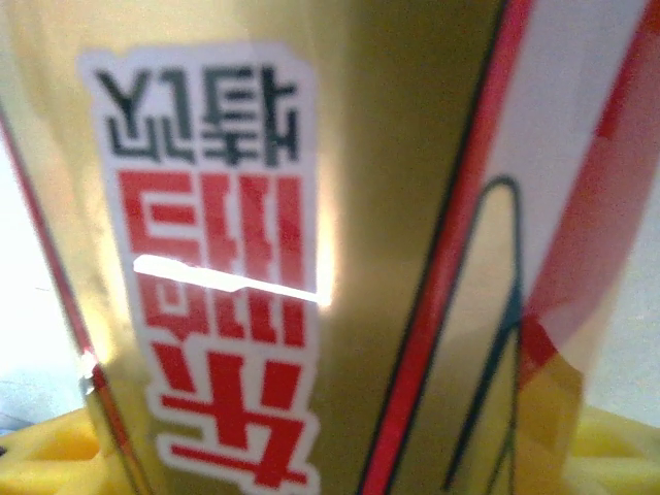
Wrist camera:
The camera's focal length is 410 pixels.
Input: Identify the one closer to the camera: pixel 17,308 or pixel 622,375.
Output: pixel 622,375
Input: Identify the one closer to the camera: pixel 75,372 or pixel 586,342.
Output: pixel 586,342
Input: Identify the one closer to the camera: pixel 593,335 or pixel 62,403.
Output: pixel 593,335
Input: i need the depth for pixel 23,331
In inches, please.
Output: 5.5 inches
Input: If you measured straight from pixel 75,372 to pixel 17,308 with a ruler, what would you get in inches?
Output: 1.2 inches
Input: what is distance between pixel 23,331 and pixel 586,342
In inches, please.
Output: 6.7 inches
